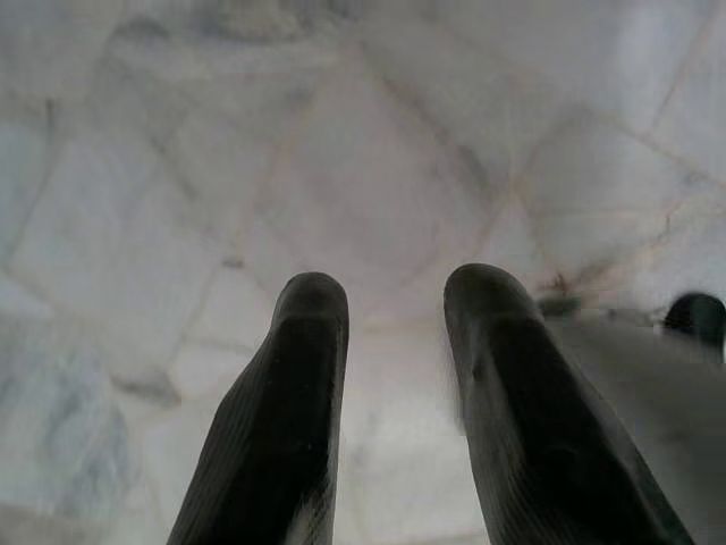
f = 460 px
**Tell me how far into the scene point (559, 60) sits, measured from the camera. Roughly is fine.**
60 cm

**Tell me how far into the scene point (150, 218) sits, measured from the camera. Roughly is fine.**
69 cm

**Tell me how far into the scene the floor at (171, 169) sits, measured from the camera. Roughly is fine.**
68 cm

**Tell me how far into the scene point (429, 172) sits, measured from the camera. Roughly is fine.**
62 cm

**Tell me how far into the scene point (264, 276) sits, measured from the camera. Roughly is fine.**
66 cm

